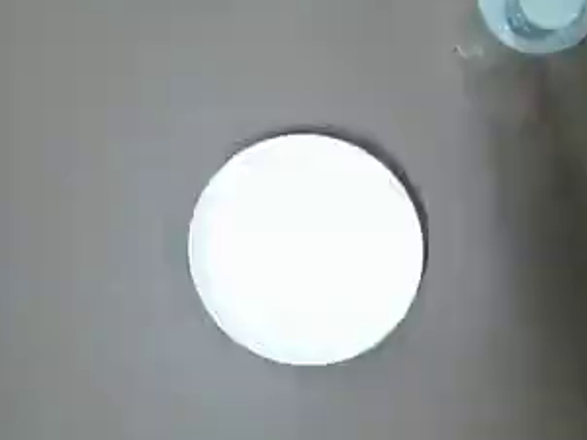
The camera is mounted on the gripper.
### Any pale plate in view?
yes

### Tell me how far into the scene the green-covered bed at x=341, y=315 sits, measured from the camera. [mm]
green-covered bed not visible

